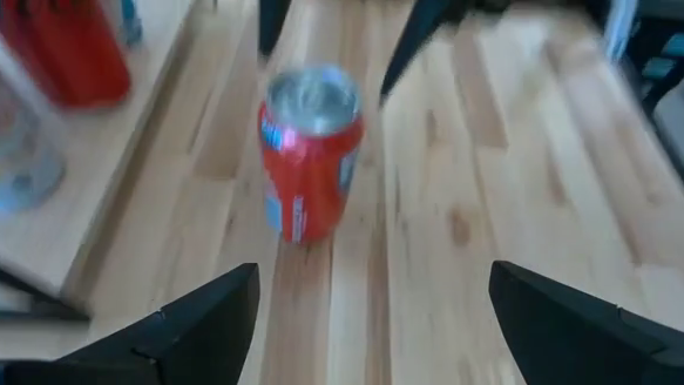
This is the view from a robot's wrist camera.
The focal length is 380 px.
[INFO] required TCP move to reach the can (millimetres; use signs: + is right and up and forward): [-30, 15, 113]
